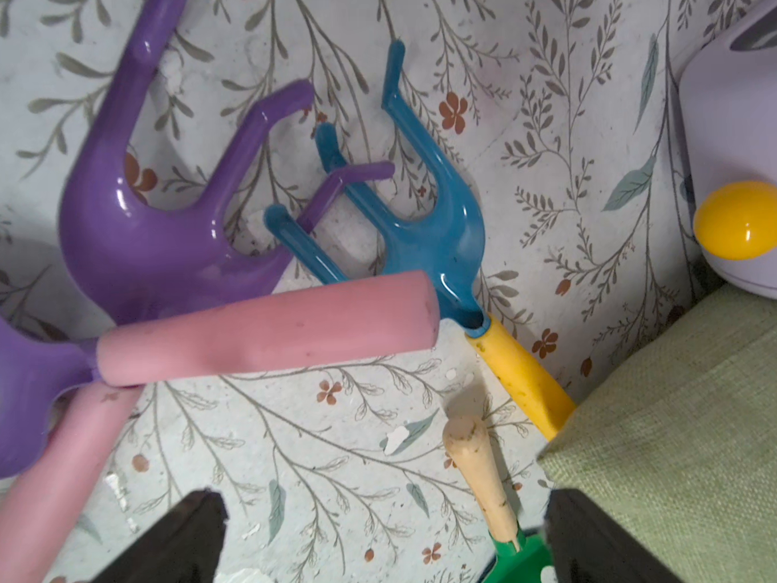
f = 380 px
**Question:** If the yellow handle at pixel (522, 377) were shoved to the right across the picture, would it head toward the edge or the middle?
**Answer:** the edge

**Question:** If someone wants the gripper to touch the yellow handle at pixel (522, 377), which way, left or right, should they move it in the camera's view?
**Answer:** right

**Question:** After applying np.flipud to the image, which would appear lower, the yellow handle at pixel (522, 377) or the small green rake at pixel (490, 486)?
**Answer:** the yellow handle

